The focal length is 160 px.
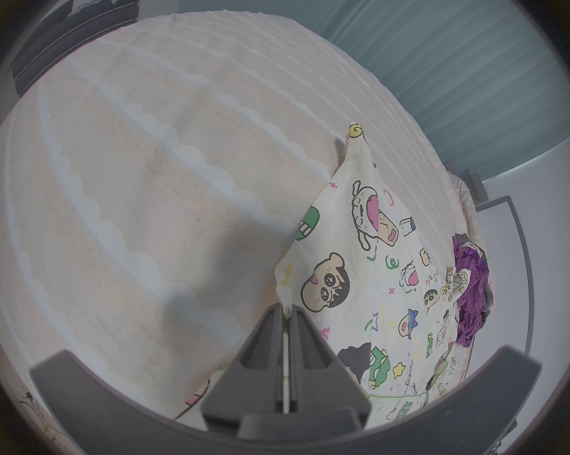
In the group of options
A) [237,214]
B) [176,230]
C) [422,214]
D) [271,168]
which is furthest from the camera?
[422,214]

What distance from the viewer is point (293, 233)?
11.9cm

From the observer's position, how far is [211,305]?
0.086m

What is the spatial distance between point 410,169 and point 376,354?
37.8cm

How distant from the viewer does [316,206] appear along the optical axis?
0.433ft

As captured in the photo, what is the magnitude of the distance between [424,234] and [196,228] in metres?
0.359

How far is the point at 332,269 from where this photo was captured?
0.381ft

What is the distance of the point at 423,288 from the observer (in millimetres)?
174

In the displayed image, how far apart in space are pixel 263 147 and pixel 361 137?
10.1cm

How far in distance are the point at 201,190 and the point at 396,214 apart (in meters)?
0.211

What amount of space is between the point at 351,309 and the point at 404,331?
4.73 inches

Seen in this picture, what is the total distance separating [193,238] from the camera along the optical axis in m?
0.091

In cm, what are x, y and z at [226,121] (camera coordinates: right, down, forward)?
(-5.3, -9.5, 12.3)

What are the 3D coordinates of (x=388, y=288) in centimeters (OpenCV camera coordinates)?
(11.0, 6.6, 14.6)

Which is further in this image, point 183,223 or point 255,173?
point 255,173

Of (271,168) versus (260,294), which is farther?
(271,168)

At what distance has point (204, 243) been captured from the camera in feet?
0.308

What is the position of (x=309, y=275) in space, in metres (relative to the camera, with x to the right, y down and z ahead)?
(0.017, 0.034, 0.109)

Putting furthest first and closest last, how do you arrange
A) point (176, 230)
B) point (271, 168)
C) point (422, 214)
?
point (422, 214)
point (271, 168)
point (176, 230)

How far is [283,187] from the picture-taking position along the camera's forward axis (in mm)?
130

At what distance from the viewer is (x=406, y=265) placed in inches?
6.38

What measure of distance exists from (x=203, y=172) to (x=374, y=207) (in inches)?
5.49
